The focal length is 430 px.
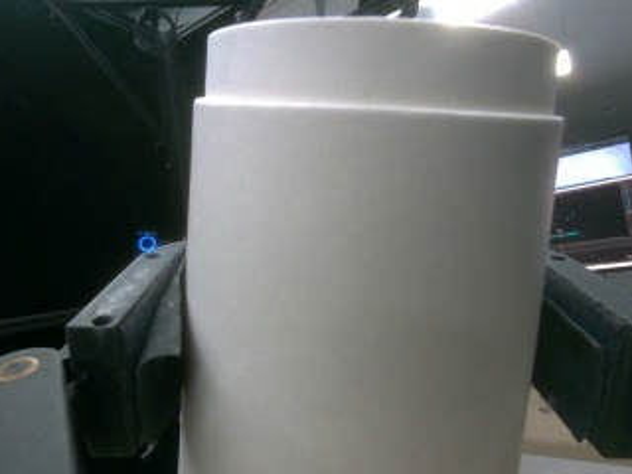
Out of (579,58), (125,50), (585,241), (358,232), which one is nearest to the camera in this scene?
(358,232)

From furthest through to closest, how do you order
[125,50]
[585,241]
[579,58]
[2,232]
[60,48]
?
[579,58], [585,241], [125,50], [60,48], [2,232]

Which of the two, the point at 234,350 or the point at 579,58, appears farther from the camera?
the point at 579,58

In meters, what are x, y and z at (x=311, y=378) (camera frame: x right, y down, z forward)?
(-0.001, 0.020, 0.062)

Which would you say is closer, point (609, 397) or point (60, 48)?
point (609, 397)

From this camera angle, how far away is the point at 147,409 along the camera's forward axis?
7.0 cm

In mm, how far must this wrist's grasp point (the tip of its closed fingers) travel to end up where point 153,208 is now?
1626

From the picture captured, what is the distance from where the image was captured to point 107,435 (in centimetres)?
6.7

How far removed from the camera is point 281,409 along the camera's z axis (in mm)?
64

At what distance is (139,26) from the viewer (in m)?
1.547

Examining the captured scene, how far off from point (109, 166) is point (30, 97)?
307 mm

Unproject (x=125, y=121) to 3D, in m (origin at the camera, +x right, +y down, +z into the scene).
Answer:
(-0.688, -0.418, 1.532)

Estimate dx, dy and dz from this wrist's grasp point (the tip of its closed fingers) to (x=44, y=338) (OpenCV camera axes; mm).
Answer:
(-806, 293, 1128)

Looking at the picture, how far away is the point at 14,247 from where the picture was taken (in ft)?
3.933

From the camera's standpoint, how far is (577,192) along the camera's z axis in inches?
68.12

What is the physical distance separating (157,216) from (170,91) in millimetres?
485

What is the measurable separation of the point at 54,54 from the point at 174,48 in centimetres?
44.7

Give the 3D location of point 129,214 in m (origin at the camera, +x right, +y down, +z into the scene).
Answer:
(-0.669, -0.082, 1.524)

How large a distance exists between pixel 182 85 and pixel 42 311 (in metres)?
0.969

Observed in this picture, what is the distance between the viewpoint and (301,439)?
0.063 metres

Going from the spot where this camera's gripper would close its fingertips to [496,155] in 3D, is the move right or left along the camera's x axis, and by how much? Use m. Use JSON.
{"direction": "right", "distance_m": 0.018}

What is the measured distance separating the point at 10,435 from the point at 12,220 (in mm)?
1421

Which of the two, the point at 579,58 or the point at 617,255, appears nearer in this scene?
the point at 617,255

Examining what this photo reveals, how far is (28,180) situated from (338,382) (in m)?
1.469

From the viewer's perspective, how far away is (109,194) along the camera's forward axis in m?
1.465

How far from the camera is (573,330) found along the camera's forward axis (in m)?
0.076

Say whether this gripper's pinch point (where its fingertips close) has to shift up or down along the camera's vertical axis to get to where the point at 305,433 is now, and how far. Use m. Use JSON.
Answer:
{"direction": "down", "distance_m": 0.022}
